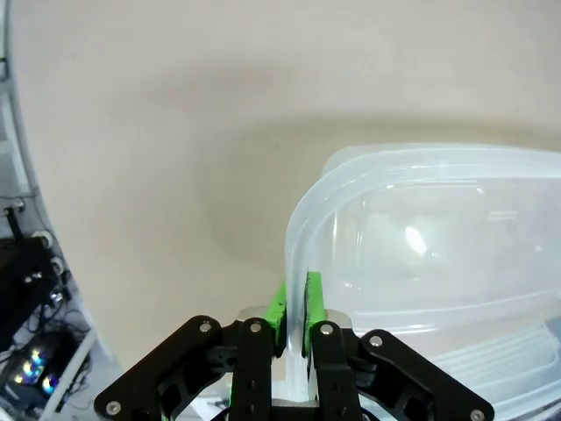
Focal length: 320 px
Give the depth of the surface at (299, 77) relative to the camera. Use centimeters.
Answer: Looks like 21.6 cm.
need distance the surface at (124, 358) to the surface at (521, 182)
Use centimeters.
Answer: That's roughly 47.7 cm.
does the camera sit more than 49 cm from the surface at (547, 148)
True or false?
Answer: false
